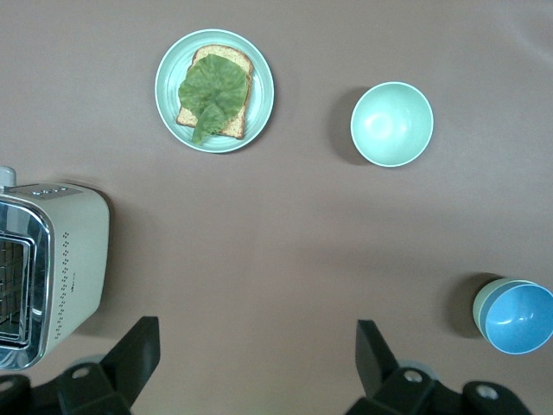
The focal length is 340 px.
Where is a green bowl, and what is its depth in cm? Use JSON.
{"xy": [392, 118], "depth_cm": 58.3}
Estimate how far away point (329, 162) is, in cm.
60.5
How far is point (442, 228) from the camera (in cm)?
62.8
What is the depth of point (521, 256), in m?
0.639
